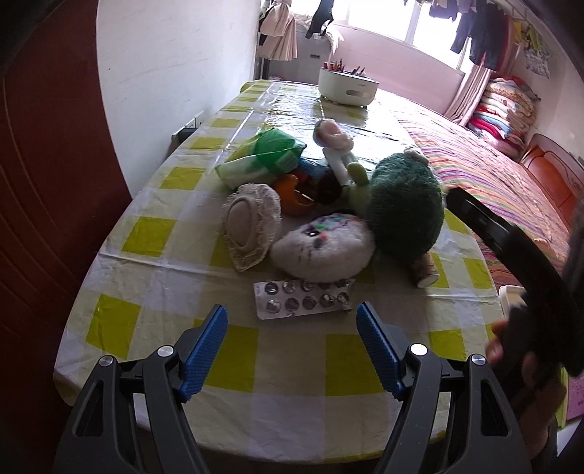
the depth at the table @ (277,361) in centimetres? The estimated depth of the table @ (277,361) from the camera is 15.8 cm.
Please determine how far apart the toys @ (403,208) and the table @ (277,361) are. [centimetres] distance from the toys @ (403,208) to the table @ (277,361) is roughly 15.7 cm
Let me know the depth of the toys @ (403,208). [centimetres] Measured from the camera, the toys @ (403,208) is 16.3 cm away.
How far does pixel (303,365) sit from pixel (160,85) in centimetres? The actual distance between pixel (160,85) and pixel (303,365) is close to 70.6 cm.
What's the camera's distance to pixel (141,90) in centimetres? From the lens, pixel (141,90) is about 35.4 cm away.
